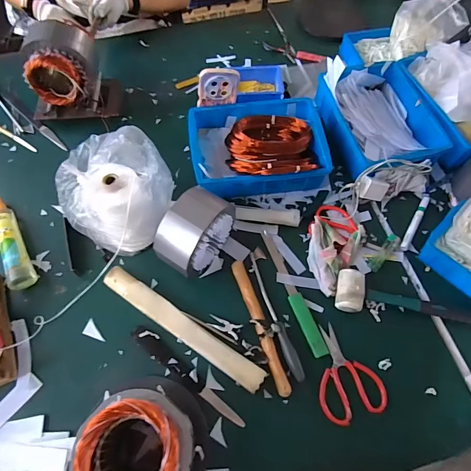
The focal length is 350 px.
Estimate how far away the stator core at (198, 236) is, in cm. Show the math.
Edges: (214, 194), (173, 267)
True size across the view ≈ 15.2 cm
Size in pixels = √((214 - 173)² + (267 - 194)²) = 84 px
Distance = focal length · true size / size in pixels = 350 · 15.2 / 84 = 63.3 cm
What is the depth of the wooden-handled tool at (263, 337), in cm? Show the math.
Edges: (236, 260), (289, 397)
True size across the view ≈ 26.1 cm
Size in pixels = √((289 - 236)² + (397 - 260)²) = 147 px
Distance = focal length · true size / size in pixels = 350 · 26.1 / 147 = 62.1 cm
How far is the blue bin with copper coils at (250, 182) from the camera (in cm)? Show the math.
Edges: (189, 149), (329, 149)
True size across the view ≈ 30.7 cm
Size in pixels = 329 - 189 = 140 px
Distance = focal length · true size / size in pixels = 350 · 30.7 / 140 = 76.8 cm
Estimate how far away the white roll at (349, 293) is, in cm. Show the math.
Edges: (354, 268), (347, 312)
True size across the view ≈ 8.3 cm
Size in pixels = √((354 - 347)² + (312 - 268)²) = 45 px
Distance = focal length · true size / size in pixels = 350 · 8.3 / 45 = 64.6 cm
